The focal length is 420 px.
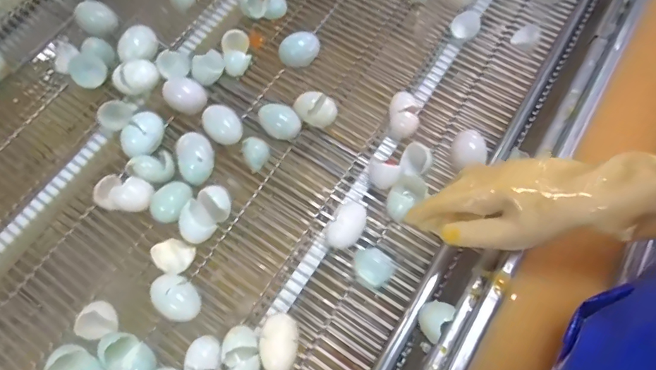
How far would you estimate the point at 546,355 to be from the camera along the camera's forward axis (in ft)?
1.493

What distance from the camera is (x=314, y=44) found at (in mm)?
601

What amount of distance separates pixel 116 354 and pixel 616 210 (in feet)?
1.652

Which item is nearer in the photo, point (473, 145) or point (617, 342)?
point (617, 342)

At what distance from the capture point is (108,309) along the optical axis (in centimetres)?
47.2

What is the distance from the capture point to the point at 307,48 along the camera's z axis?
0.603 metres

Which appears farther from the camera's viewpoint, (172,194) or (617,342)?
(172,194)

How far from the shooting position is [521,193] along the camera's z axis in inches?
14.39

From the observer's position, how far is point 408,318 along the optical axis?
1.556 feet

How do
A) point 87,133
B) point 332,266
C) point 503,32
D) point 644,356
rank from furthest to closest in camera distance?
point 503,32, point 87,133, point 332,266, point 644,356

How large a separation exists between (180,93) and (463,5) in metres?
0.463

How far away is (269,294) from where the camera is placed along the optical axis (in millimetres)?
499

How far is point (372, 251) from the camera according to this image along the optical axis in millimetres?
508

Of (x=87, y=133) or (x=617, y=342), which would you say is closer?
(x=617, y=342)

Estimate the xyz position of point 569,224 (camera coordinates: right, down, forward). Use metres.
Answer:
(0.204, 0.034, 0.355)

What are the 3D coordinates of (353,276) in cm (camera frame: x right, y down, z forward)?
(3.1, 10.9, 50.1)

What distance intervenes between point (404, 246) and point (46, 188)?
0.466m

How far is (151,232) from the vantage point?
1.741ft

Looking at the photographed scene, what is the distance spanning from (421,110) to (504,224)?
0.874ft

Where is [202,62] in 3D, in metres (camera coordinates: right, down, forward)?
(-0.175, -0.170, 0.584)

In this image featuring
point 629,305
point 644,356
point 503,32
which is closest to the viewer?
point 644,356

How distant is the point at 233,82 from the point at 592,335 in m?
0.524

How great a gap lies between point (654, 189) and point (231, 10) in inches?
23.34
